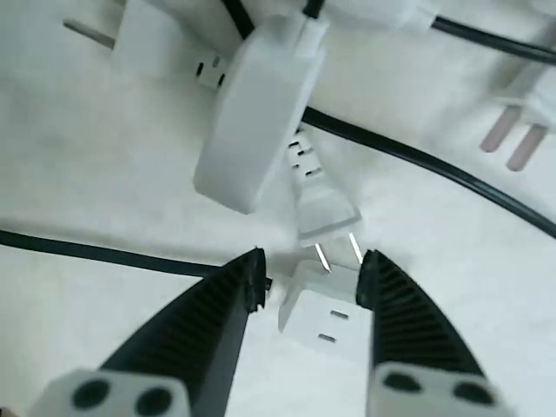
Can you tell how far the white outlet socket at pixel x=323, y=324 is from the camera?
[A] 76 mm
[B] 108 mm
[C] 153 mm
C
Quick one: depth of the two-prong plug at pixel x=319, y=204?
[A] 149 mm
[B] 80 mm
A
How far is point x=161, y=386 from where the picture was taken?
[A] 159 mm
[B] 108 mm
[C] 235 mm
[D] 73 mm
D
